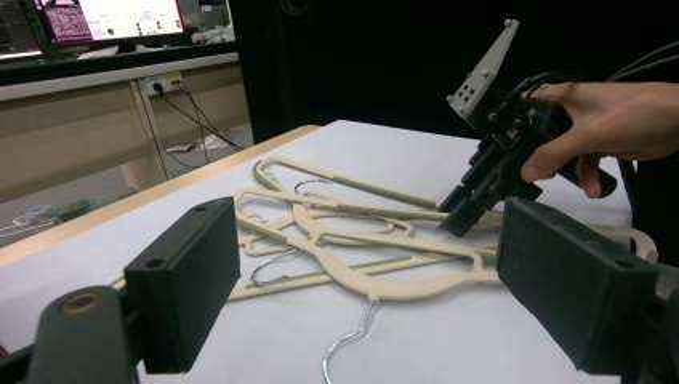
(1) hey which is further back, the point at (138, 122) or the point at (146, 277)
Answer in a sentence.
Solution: The point at (138, 122) sits farther back.
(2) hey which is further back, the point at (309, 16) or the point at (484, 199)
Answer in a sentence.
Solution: The point at (309, 16) sits farther back.
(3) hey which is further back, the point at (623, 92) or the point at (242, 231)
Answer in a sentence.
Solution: The point at (242, 231) sits farther back.
